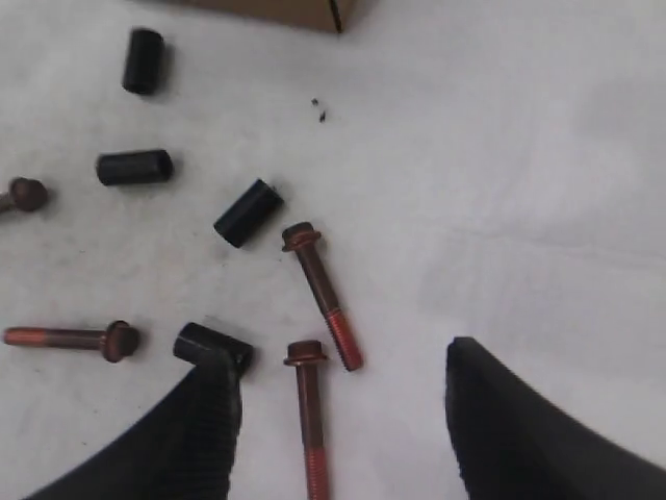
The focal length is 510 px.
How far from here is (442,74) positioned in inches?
10.22

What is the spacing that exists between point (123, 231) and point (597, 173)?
23.7cm

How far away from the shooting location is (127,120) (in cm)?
28.1

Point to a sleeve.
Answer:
[213,347]

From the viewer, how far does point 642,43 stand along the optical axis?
0.815ft

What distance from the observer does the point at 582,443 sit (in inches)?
2.97

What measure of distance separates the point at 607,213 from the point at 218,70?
0.21m

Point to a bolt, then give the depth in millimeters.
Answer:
(321, 295), 239 millimeters

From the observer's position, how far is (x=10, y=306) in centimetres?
27.0

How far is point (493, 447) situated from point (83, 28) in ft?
1.02

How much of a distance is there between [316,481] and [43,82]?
260mm

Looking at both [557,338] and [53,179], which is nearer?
[557,338]

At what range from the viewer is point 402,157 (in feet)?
0.83

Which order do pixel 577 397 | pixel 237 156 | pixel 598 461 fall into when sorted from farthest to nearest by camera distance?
pixel 237 156, pixel 577 397, pixel 598 461

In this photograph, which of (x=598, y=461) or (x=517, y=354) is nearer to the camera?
(x=598, y=461)

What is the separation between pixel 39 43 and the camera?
0.980 feet

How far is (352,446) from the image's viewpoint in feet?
0.77

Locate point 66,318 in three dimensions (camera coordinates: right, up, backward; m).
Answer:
(-0.140, -0.047, -0.264)

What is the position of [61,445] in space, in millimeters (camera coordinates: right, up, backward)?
(-136, -107, -253)
